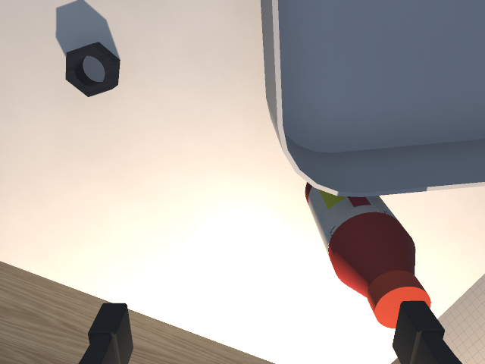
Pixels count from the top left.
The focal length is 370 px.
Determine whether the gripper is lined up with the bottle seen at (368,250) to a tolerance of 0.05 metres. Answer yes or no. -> No
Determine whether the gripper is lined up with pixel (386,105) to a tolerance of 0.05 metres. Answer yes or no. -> No
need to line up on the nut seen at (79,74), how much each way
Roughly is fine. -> 0.12 metres to the left, 0.08 metres up
